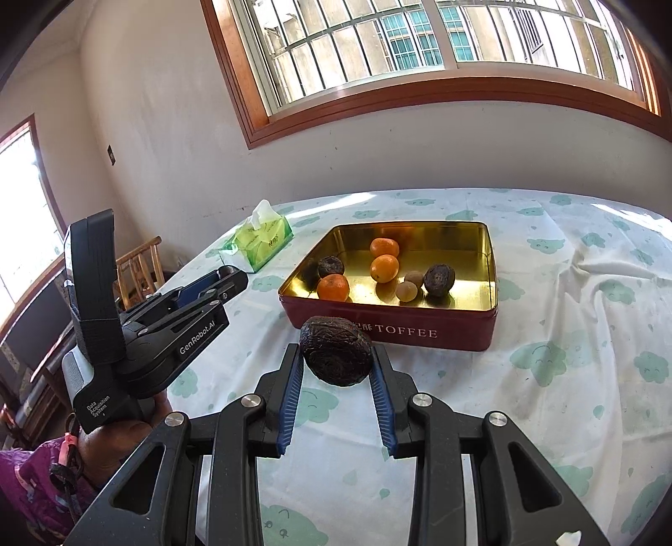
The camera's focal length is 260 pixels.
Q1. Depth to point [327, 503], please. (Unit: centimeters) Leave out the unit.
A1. 14.2

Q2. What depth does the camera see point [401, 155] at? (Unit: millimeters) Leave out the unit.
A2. 661

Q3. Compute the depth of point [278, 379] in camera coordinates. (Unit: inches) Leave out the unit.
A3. 3.6

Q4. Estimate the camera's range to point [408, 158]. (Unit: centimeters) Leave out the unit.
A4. 65.6

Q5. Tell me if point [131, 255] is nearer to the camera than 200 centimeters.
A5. yes

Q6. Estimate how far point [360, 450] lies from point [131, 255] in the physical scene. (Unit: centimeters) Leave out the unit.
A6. 142.4

